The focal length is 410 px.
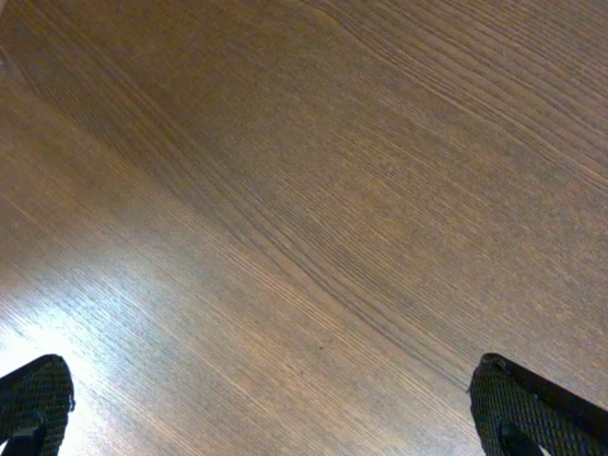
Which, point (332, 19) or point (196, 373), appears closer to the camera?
point (332, 19)

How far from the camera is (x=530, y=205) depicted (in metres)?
0.288

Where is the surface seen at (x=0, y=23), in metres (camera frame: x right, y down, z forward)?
(-0.277, -0.187, 0.355)

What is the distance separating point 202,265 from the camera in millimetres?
333

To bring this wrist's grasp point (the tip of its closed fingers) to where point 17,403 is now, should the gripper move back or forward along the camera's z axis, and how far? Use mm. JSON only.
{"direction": "back", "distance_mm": 23}

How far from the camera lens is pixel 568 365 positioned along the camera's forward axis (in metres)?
0.291

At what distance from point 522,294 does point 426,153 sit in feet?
0.386

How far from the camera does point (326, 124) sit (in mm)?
309

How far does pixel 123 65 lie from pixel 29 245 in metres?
0.186

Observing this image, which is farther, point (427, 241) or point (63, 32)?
point (63, 32)

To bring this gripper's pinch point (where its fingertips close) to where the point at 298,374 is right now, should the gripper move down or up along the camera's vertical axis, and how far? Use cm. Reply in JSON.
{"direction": "down", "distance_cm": 8.2}

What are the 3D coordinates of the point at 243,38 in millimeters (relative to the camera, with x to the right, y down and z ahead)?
(-47, -147, 315)

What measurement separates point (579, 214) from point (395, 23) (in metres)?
0.181

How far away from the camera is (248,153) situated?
12.62 inches

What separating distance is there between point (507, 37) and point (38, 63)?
0.380 meters

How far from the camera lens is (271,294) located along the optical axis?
325 mm

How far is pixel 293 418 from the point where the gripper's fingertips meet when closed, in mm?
262

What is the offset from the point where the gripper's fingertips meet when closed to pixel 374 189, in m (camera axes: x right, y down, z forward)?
(0.058, -0.062, 0.211)

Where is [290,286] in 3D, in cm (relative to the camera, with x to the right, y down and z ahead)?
(-1.1, 4.6, 32.1)

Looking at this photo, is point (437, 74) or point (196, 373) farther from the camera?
point (196, 373)

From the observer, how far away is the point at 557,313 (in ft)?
0.950

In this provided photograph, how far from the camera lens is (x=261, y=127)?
0.317 m

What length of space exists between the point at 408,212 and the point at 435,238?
27mm

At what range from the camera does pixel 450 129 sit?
0.964ft

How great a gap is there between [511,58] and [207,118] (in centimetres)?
22.2
